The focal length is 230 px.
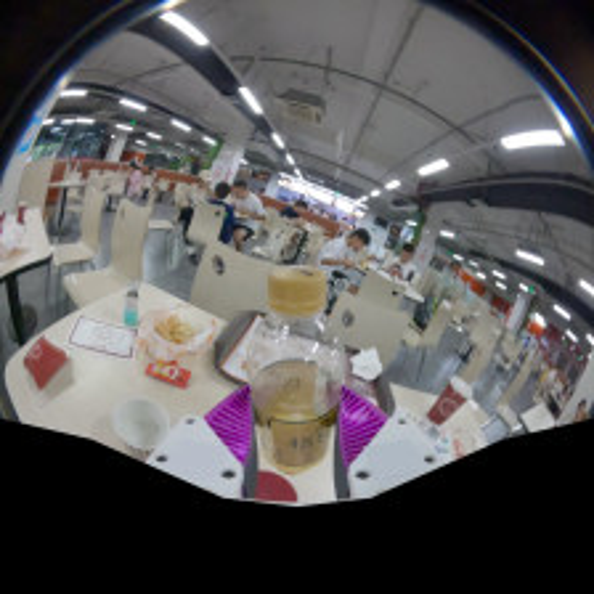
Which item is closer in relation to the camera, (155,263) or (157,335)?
(157,335)

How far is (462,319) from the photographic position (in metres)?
4.29

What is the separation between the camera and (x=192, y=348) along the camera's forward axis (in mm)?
391

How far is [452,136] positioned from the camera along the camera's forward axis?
8.097ft

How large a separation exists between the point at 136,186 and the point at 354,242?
452.0cm

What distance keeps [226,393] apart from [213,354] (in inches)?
3.51

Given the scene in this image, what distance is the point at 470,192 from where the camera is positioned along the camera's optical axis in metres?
3.28

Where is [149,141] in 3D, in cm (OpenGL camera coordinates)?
(-520.7, 539.0, -535.1)

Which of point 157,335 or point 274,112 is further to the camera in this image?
point 274,112

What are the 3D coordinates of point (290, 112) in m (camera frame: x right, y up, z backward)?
(-0.155, 3.492, -3.374)

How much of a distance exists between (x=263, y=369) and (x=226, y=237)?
2.35 metres

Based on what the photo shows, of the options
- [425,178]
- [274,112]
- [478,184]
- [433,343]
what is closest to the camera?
[433,343]

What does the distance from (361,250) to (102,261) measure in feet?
10.02

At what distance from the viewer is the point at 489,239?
5253 mm

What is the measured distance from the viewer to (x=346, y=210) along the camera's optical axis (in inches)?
279.45

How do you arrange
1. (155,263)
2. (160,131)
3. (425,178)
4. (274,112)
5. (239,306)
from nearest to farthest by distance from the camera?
(239,306) → (155,263) → (274,112) → (425,178) → (160,131)

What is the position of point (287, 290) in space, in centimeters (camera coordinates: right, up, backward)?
(-0.4, 0.2, -9.4)

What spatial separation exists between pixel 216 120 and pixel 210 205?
570.3cm

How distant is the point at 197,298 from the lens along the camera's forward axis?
0.81 meters

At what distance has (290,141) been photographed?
5953 millimetres

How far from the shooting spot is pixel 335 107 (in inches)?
131.42

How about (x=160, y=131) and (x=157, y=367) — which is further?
(x=160, y=131)

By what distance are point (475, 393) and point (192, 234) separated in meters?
4.26
